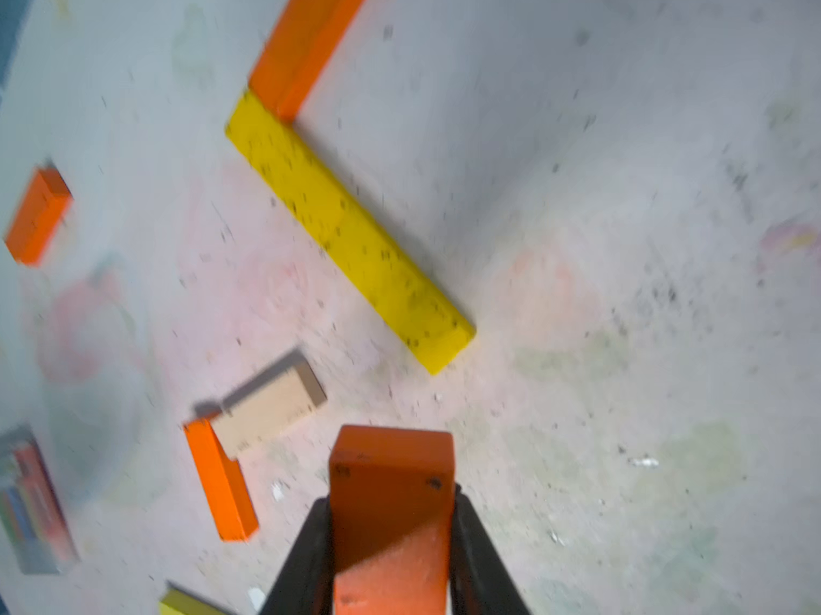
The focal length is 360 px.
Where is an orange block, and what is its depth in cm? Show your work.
Position in the image: (391, 468)
Edge pixels: (332, 519), (450, 519)
Apparent size = 450 - 332 = 118 px
Real size ≈ 2.6 cm
Depth = focal length × real size / apparent size = 360 × 2.6 / 118 = 7.9 cm
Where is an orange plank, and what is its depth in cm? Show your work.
Position in the image: (222, 476)
Edge pixels: (202, 419), (242, 540)
Apparent size = √((242 - 202)² + (540 - 419)²) = 127 px
Real size ≈ 9.0 cm
Depth = focal length × real size / apparent size = 360 × 9.0 / 127 = 25.5 cm
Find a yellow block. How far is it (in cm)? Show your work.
Position in the image: (408, 301)
Edge pixels: (234, 111), (455, 354)
Apparent size = √((455 - 234)² + (354 - 111)²) = 328 px
Real size ≈ 17.7 cm
Depth = focal length × real size / apparent size = 360 × 17.7 / 328 = 19.4 cm
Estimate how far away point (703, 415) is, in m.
0.154
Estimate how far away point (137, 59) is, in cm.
25.6
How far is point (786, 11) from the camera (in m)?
0.126
